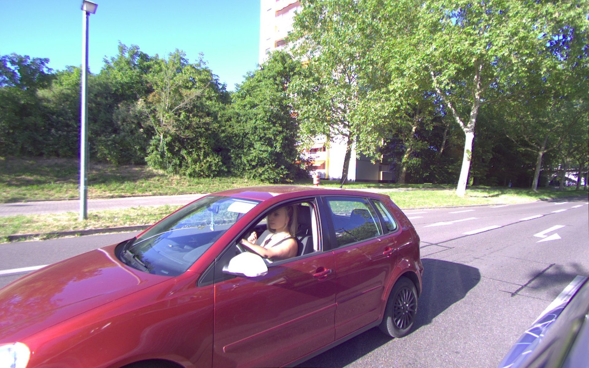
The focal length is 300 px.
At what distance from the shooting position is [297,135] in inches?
991

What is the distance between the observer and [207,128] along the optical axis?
71.4ft

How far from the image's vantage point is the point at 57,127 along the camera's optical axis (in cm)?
1797

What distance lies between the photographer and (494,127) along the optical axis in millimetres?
42643

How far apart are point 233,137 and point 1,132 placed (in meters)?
12.9

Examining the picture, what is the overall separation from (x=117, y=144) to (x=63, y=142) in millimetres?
2793

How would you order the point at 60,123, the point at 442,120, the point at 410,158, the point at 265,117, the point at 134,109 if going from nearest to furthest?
the point at 60,123
the point at 134,109
the point at 265,117
the point at 410,158
the point at 442,120

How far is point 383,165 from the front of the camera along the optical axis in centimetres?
5243

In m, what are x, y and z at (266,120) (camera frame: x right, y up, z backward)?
(-1.87, 4.45, -23.59)

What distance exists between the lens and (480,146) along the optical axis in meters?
41.9

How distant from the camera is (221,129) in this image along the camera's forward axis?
21955mm

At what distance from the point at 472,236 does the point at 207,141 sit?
56.4ft

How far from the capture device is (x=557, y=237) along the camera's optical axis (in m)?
8.40

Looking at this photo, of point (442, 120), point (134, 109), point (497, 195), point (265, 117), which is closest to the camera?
point (134, 109)

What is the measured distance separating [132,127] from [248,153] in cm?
759

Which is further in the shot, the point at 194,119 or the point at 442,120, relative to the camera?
the point at 442,120

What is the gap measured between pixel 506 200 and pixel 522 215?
932 cm

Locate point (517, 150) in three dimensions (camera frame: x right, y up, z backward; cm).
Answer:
(3497, 442, -4688)

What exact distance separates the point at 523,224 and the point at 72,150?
22.9 m

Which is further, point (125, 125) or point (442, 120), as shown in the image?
point (442, 120)

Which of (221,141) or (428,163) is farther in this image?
(428,163)

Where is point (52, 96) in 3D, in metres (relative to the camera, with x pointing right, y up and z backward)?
(-16.13, 5.47, -20.62)

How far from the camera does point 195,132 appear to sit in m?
20.8
